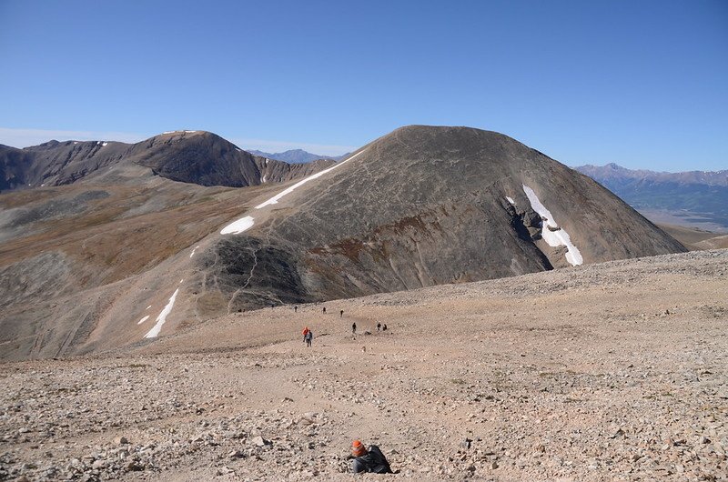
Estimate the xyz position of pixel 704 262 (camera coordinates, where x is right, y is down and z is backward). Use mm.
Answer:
(27616, 1733, -39281)

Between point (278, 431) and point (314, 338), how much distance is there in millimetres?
17933

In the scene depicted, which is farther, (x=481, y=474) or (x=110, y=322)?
(x=110, y=322)

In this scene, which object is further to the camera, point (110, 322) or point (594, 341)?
point (110, 322)

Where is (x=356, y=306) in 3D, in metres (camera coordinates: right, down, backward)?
(-0.65, 5.55, -40.78)

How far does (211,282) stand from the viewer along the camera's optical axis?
5222cm

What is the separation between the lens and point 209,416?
1666 centimetres

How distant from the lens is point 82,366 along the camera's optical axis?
933 inches

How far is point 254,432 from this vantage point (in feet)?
49.5

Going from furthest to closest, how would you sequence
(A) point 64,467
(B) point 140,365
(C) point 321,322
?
(C) point 321,322
(B) point 140,365
(A) point 64,467

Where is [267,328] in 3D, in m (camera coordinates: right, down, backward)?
(-7.23, 6.61, -36.50)

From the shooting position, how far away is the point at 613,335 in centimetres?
2680

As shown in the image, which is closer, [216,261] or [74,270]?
[216,261]

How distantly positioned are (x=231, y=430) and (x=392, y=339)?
16.9 m

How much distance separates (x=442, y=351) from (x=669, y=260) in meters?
27.8

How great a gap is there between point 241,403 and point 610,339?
1943 cm

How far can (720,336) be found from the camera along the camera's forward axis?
24.5m

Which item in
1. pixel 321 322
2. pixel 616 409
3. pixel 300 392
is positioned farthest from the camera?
pixel 321 322

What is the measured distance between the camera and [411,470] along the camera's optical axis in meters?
12.9

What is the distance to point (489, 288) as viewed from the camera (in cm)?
4072

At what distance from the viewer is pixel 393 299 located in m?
41.2

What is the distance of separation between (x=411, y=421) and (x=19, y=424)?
1237 centimetres

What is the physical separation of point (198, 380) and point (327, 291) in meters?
39.5
